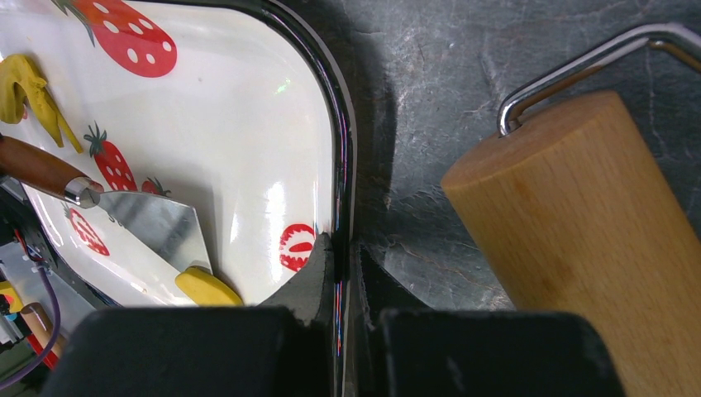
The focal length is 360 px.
Straight-line range from the fingertips to the curved yellow dough scrap near (22,83): 25.5 cm.
Relative to the gripper, the wooden handle near (30,165) is on the left.
Moving straight along its axis, the tool tip reaches the level of the wooden handle near (30,165) after 8.8 cm.
